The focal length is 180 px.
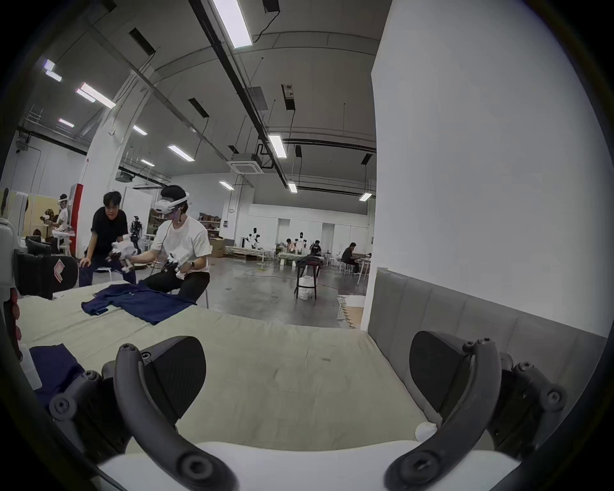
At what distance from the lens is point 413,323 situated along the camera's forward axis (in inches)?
20.85

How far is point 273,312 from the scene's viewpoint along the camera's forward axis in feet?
7.78

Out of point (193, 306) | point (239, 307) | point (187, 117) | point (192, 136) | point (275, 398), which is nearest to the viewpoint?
point (275, 398)

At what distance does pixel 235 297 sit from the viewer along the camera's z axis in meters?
2.75

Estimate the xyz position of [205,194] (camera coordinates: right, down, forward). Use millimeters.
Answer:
(-5853, -2965, 9176)

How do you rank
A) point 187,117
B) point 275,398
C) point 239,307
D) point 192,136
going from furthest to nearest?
point 192,136 → point 187,117 → point 239,307 → point 275,398

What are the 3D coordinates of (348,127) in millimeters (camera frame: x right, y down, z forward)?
(1481, -4264, 5525)

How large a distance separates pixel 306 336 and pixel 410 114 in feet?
4.62

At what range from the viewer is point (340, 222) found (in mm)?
8687

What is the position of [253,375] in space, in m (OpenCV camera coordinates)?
(-0.181, 0.442, 0.500)

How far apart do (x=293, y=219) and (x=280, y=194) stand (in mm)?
1509

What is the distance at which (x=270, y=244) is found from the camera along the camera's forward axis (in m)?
8.68

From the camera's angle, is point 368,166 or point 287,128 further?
point 368,166

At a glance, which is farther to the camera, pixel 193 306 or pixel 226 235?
pixel 226 235

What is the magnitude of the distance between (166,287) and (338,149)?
26.928 feet

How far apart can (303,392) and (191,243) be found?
4.232 ft

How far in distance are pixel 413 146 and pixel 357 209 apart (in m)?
8.49

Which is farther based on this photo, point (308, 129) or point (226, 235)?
point (226, 235)

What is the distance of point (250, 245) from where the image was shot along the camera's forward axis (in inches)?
340.44

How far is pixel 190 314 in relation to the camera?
84.8 centimetres

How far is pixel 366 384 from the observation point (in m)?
0.50

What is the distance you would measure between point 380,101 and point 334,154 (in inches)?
283.05

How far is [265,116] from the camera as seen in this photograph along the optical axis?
17.419 feet
